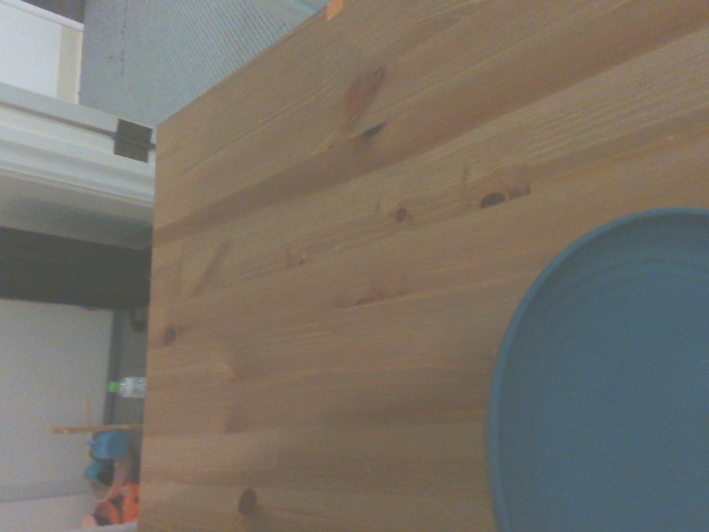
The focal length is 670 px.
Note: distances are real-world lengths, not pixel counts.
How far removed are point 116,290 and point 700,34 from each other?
180.0cm

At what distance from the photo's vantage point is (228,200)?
2.176ft

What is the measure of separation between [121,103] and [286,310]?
6.750 feet

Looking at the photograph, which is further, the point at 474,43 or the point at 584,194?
the point at 474,43

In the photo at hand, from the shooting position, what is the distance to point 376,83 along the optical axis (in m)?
0.533

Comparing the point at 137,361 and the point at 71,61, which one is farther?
the point at 71,61

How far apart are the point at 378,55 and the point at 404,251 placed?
16.4 cm

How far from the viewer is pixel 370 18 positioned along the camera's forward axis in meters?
0.547

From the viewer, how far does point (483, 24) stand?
46.4cm

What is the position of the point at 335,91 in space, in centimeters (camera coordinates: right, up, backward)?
(-1.4, 15.4, -56.7)

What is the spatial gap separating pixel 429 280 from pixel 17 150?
4.847ft

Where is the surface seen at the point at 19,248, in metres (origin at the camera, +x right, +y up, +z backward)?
(-0.857, 0.065, -1.748)

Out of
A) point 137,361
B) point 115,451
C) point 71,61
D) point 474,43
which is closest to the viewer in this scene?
point 474,43

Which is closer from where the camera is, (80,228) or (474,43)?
(474,43)

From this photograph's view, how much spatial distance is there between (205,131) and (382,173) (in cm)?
27.3

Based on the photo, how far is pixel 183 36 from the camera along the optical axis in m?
2.144

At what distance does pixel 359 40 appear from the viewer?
55.3cm

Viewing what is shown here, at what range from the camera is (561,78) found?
41.4 cm

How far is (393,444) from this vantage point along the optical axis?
47.6 centimetres

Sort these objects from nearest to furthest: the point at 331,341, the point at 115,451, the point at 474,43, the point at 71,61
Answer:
the point at 474,43 → the point at 331,341 → the point at 115,451 → the point at 71,61

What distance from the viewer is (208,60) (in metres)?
2.024

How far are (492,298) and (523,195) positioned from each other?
68 millimetres

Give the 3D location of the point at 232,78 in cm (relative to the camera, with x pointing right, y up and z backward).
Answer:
(-12.1, 20.0, -68.6)
